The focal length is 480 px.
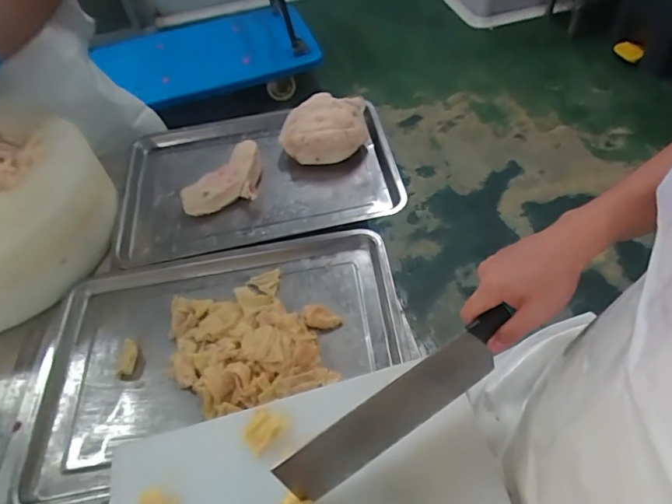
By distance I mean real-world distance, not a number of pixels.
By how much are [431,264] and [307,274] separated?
1061 millimetres

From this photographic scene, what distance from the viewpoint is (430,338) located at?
5.026 feet

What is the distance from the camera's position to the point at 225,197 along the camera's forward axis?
84.6cm

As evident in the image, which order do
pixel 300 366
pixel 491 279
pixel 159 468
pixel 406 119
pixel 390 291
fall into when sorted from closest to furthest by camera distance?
1. pixel 491 279
2. pixel 159 468
3. pixel 300 366
4. pixel 390 291
5. pixel 406 119

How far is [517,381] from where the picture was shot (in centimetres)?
53.4

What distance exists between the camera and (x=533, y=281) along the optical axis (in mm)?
395

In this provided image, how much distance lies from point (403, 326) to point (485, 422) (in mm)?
166

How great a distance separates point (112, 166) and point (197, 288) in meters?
0.511

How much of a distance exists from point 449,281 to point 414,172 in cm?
63.0

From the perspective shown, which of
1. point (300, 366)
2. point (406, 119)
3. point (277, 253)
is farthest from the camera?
point (406, 119)

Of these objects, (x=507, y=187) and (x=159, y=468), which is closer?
(x=159, y=468)

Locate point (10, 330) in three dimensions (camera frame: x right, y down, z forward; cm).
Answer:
(-48.3, 11.7, 75.4)

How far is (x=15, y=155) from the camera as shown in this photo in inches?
30.64

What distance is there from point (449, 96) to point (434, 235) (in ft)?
3.609

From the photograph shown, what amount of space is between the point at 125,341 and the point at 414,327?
3.363ft

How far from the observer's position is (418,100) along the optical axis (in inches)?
101.16

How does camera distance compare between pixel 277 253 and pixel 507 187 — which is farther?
pixel 507 187

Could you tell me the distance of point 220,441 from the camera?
0.517 m

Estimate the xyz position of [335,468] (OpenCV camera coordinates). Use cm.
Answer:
(0.1, 20.0, 44.3)

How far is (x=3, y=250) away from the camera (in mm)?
721

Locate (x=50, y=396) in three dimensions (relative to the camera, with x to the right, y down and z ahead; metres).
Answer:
(-0.388, 0.197, 0.687)

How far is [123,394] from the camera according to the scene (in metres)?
0.659

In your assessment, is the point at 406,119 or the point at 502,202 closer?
the point at 502,202
